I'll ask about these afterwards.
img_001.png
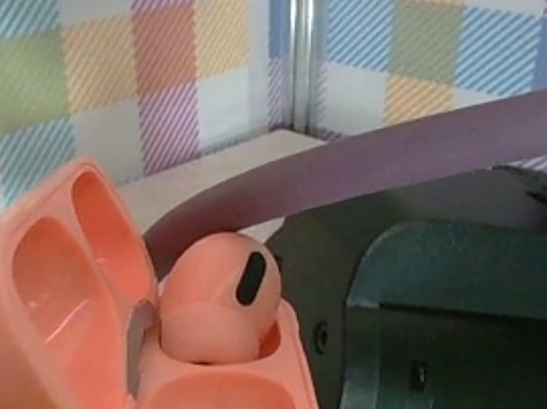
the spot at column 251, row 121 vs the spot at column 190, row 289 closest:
The spot at column 190, row 289
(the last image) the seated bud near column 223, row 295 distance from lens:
9 cm
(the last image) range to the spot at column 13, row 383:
6 cm
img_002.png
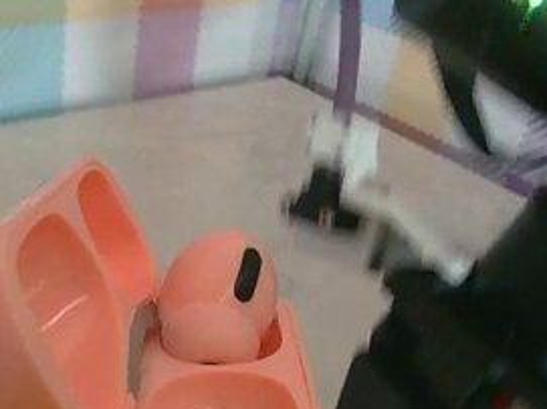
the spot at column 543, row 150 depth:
85 cm
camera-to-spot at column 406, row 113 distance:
94 cm
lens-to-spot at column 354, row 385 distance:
26 cm
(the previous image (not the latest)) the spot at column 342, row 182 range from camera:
10 cm
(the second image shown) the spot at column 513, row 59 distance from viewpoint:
20 cm
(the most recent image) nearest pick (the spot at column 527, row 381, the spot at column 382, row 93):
The spot at column 527, row 381
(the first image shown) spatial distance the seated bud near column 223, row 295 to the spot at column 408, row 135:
3 cm
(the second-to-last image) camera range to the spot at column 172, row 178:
85 cm
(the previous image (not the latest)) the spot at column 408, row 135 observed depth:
9 cm
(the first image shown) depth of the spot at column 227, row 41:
94 cm
